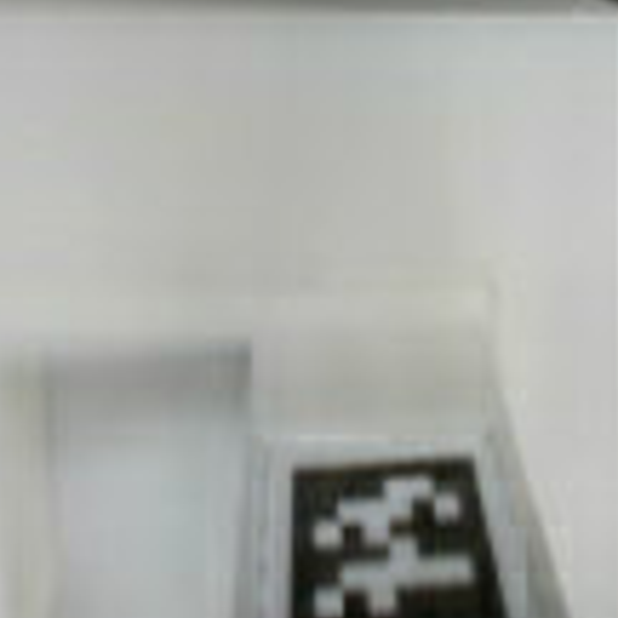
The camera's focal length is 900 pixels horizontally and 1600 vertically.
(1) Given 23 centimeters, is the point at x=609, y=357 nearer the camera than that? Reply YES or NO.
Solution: YES
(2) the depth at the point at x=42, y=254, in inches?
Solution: 4.8
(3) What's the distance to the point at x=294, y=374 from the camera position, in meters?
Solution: 0.122
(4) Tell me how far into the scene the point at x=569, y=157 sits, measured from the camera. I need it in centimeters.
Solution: 12.2
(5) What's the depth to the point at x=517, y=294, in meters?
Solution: 0.125
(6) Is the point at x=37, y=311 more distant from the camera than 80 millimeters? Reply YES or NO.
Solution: YES
